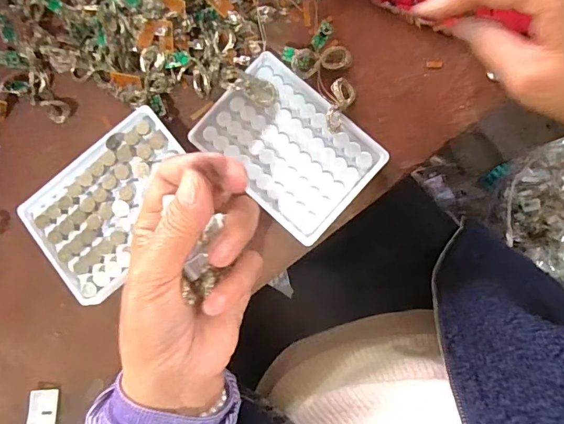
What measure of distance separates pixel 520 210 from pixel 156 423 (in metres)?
0.702

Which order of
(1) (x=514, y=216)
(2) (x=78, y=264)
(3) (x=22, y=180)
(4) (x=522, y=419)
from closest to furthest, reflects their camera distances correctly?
(4) (x=522, y=419), (2) (x=78, y=264), (3) (x=22, y=180), (1) (x=514, y=216)

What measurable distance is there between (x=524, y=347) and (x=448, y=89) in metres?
0.194

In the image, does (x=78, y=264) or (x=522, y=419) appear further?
(x=78, y=264)

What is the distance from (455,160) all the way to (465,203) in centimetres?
11.1

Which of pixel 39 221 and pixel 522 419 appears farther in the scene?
pixel 39 221

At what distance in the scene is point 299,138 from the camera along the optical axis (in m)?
0.329

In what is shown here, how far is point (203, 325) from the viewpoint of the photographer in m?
0.244

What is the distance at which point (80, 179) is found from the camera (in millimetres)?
321

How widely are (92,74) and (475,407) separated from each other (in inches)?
14.35

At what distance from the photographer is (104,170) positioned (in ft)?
1.045

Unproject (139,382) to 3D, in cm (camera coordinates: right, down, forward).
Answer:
(-7.8, 9.4, 23.0)

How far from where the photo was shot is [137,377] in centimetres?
23.0

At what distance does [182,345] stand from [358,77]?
0.240 meters

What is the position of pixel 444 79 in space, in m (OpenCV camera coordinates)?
(0.127, -0.103, 0.327)

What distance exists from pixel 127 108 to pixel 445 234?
0.386 meters

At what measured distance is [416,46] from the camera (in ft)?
1.097

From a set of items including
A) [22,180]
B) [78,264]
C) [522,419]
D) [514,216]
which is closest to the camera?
[522,419]

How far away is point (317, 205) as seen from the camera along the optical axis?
1.072 ft

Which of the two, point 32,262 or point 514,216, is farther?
point 514,216

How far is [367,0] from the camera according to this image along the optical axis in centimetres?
33.4

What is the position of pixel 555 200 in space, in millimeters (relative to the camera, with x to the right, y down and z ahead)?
(457, -20, 698)

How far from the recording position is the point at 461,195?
3.381 ft
